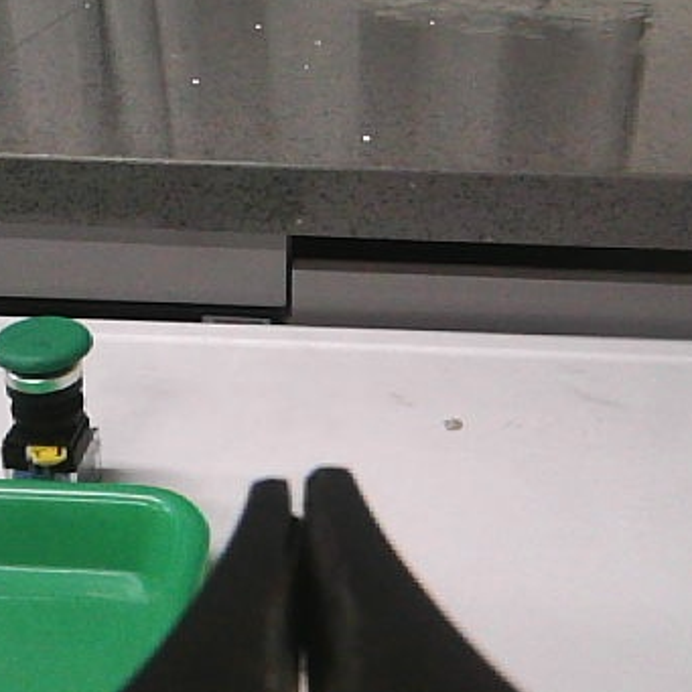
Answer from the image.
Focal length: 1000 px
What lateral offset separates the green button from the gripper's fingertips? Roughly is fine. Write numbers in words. ten centimetres left
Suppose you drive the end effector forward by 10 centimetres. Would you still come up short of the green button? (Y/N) Y
